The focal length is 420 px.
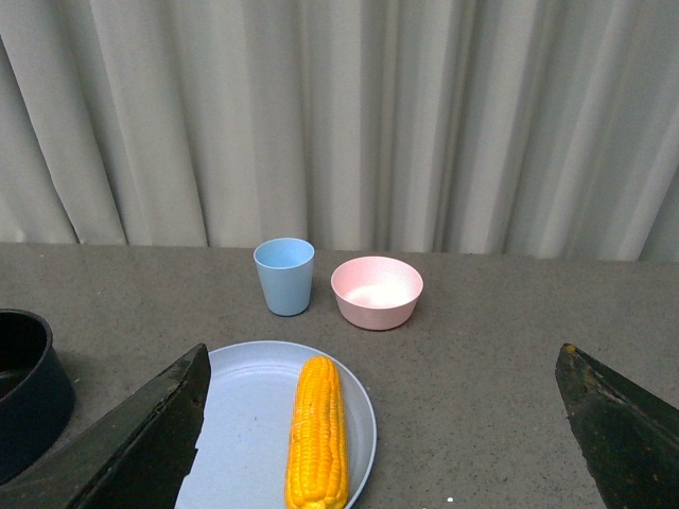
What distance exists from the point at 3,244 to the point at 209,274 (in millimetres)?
401

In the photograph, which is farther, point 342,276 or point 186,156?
point 186,156

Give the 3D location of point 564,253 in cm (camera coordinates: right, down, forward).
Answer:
(38.1, -0.9, 71.2)

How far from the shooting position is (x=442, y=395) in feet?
1.44

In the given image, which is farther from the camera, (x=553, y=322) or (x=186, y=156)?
(x=186, y=156)

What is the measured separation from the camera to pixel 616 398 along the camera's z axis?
8.0cm

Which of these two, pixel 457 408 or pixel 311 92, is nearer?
pixel 457 408

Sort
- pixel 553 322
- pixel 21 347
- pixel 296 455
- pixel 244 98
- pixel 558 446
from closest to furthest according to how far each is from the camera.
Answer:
pixel 296 455 → pixel 558 446 → pixel 21 347 → pixel 553 322 → pixel 244 98

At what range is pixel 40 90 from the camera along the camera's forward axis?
1.855 feet

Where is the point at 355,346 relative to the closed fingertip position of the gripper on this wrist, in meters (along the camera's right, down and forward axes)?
(0.011, 0.081, 0.404)

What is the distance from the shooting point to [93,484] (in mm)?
60

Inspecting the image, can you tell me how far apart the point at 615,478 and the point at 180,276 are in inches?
24.86

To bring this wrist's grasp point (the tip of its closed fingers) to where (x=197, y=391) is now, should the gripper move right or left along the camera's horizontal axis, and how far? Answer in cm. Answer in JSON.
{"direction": "left", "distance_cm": 3.9}

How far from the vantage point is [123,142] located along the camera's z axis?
0.63 m

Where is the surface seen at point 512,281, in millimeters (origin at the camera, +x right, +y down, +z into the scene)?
(256, 33, 624)

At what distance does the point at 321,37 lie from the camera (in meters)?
0.57

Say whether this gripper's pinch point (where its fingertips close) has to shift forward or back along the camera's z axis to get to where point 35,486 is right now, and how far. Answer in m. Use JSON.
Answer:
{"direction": "back", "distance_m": 0.041}

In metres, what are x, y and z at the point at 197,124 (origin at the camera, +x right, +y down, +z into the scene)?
(-0.212, -0.201, 0.626)

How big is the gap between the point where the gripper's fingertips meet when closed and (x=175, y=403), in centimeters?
4.4

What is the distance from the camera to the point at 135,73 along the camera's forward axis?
558 mm

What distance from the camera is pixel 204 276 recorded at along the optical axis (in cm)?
63.8

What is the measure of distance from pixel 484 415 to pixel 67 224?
712 millimetres

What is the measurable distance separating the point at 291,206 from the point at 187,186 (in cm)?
16.5

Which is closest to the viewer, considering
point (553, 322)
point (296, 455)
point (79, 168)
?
point (296, 455)

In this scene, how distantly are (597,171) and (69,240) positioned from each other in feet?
2.88

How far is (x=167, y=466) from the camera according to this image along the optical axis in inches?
3.15

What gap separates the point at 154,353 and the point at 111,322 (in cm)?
9.6
